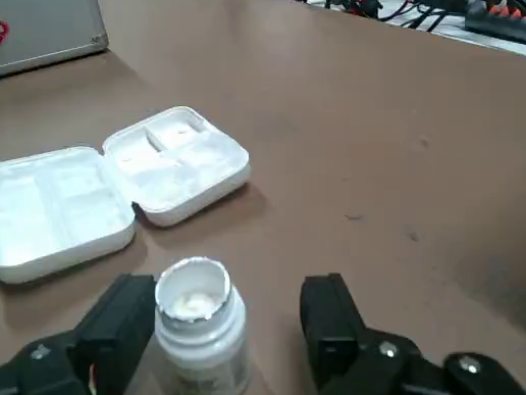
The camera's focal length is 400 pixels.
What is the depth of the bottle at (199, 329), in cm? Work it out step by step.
Actual span ≈ 3.2 cm
Opposite edges: (155, 329), (246, 329)
Apparent span = 246 - 155 = 91 px
Depth = focal length × actual span / apparent span = 400 × 3.2 / 91 = 14.1 cm
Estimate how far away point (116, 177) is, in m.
0.259
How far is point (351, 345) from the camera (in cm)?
10.6
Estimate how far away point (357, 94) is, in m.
0.373
